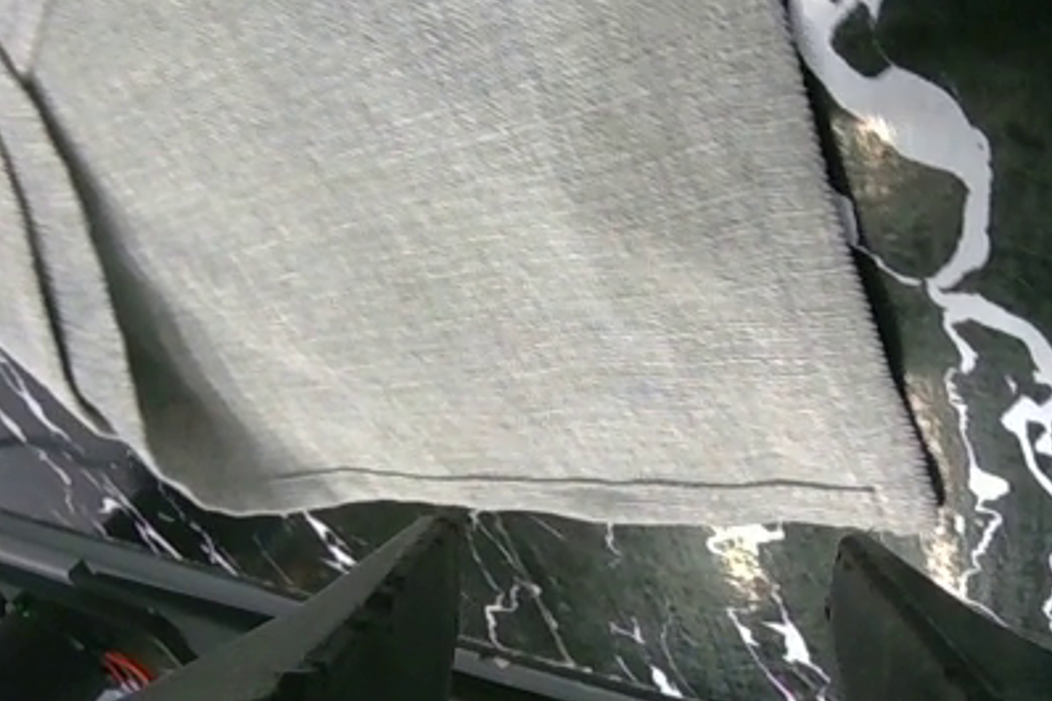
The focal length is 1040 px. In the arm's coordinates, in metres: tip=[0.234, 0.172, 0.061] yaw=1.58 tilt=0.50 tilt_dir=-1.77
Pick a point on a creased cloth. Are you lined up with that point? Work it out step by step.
Creased cloth: pixel (350, 120)
Spot straight below the gripper: (773, 341)
Offset right in the image ~ -0.086 m
Offset up in the image ~ 0.024 m
Image right, in the arm's axes = (cos(yaw), sin(yaw)) = (cos(1.58), sin(1.58)) = (-0.009, 1.000)
Image up, in the arm's axes = (-sin(yaw), cos(yaw)) = (-1.000, -0.009)
Move = offset right * image right + offset up * image up = -0.086 * (-0.009, 1.000) + 0.024 * (-1.000, -0.009) = (-0.023, -0.086) m
New position = tip + move = (0.234, 0.172) + (-0.023, -0.086) = (0.211, 0.086) m
Distance to move = sqrt((-0.023)**2 + (-0.086)**2) = 0.089 m
Lined up (within 0.02 m)? 0.089 >= 0.02, so no
